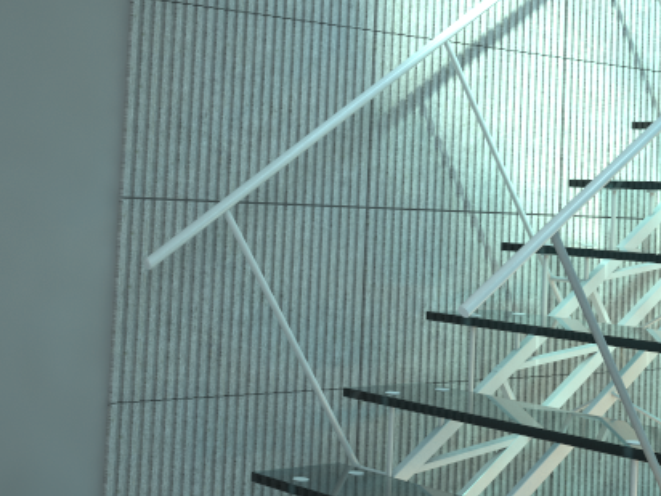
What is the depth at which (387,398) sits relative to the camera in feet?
9.78

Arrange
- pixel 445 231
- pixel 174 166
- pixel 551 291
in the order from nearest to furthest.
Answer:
pixel 174 166
pixel 445 231
pixel 551 291

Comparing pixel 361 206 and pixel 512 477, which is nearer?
pixel 361 206

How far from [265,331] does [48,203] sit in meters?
0.59

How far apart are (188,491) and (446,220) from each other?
0.91m

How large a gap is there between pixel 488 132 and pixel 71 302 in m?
1.11

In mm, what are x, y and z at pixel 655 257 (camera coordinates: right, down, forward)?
(684, 17, 3041)

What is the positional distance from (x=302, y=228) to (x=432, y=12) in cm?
64

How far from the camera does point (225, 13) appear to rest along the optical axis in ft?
9.73

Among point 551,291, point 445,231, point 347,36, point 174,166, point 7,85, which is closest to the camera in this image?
point 7,85

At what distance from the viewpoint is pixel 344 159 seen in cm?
319

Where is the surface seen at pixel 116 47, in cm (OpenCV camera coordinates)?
(-43, -40, 281)

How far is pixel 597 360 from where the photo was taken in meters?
3.44

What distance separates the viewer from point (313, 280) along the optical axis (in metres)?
3.15

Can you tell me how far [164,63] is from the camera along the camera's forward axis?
113 inches

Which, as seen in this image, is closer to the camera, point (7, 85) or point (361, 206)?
point (7, 85)

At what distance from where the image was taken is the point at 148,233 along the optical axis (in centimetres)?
287

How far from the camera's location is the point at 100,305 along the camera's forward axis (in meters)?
2.82

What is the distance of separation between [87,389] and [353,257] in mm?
717

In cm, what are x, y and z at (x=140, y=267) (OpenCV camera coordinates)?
(-38, 4, 287)

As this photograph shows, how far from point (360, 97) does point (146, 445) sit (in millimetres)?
860

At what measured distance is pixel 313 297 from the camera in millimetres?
3154

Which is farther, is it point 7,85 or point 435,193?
point 435,193
